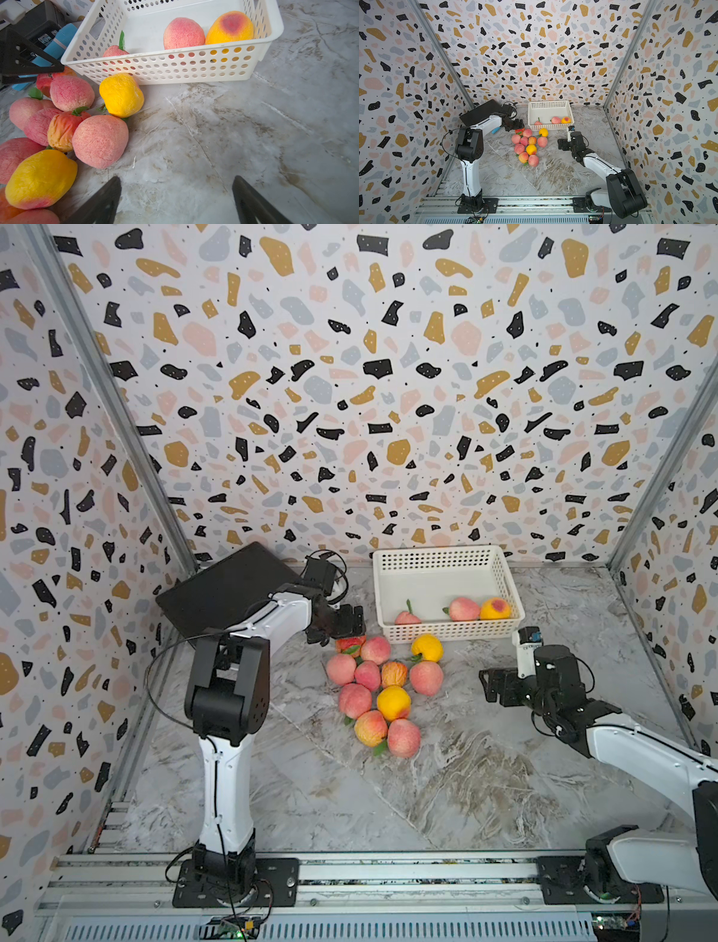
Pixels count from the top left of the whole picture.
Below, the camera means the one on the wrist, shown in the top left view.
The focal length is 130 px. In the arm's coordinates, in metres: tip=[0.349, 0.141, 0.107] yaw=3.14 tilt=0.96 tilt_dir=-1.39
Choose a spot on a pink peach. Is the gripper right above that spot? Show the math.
Pink peach: at (114, 51)
Spot straight below the gripper: (194, 182)
Gap right in the picture ≈ -0.131 m
Gap up in the picture ≈ 0.204 m
Picture right, in the arm's axes = (cos(yaw), sin(yaw)) = (cos(3.14), sin(3.14)) = (-1.000, 0.002)
Picture up, in the arm's axes = (-sin(yaw), cos(yaw)) = (-0.002, -1.000)
Move = gap right × picture right + gap up × picture up = -0.131 × (-1.000, 0.002) + 0.204 × (-0.002, -1.000) = (0.131, -0.204) m
Goal = tip + move = (0.349, 0.141) + (0.131, -0.204) = (0.480, -0.063) m
Length of the move = √(0.131² + (-0.204)²) = 0.242 m
Lined up (within 0.02 m)? 0.242 ≥ 0.02, so no
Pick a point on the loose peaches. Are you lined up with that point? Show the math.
Loose peaches: at (99, 139)
Spot straight below the gripper: (194, 182)
Gap right in the picture ≈ -0.116 m
Gap up in the picture ≈ 0.046 m
Picture right, in the arm's axes = (cos(yaw), sin(yaw)) = (cos(3.14), sin(3.14)) = (-1.000, 0.002)
Picture up, in the arm's axes = (-sin(yaw), cos(yaw)) = (-0.002, -1.000)
Move = gap right × picture right + gap up × picture up = -0.116 × (-1.000, 0.002) + 0.046 × (-0.002, -1.000) = (0.116, -0.046) m
Goal = tip + move = (0.349, 0.141) + (0.116, -0.046) = (0.465, 0.095) m
Length of the move = √(0.116² + (-0.046)²) = 0.125 m
Lined up (within 0.02 m)? 0.125 ≥ 0.02, so no
